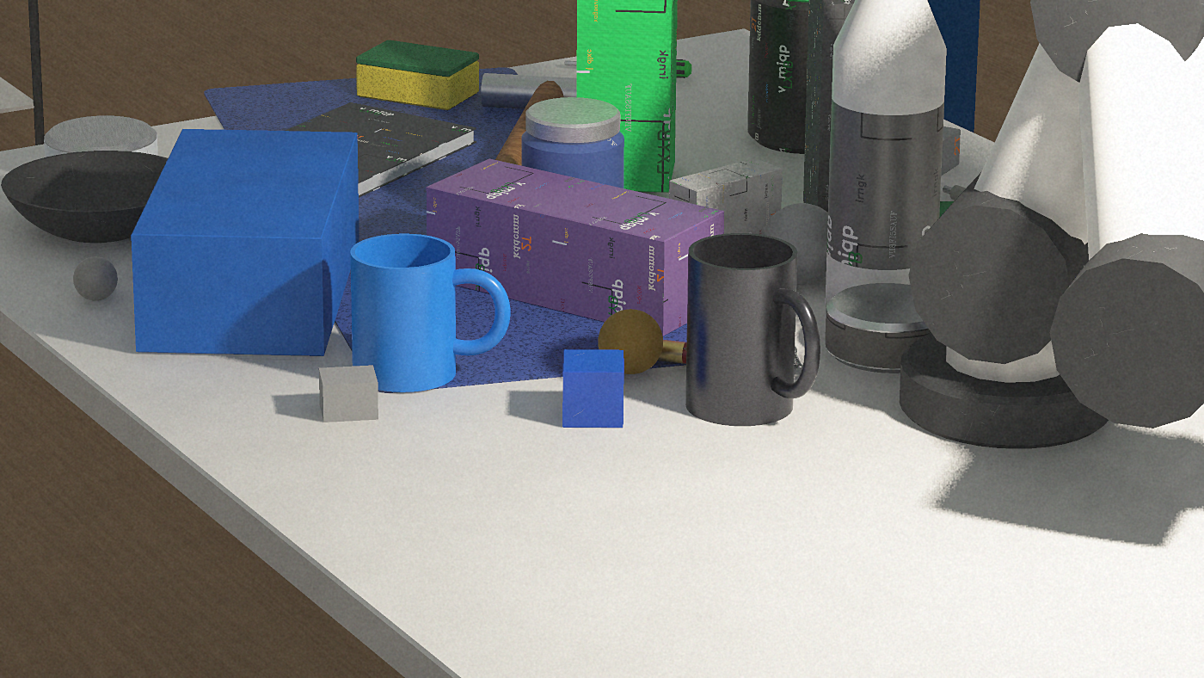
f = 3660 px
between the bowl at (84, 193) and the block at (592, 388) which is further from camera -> The bowl
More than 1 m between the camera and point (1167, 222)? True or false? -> True
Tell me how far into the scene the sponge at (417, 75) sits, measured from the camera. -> About 2.93 m
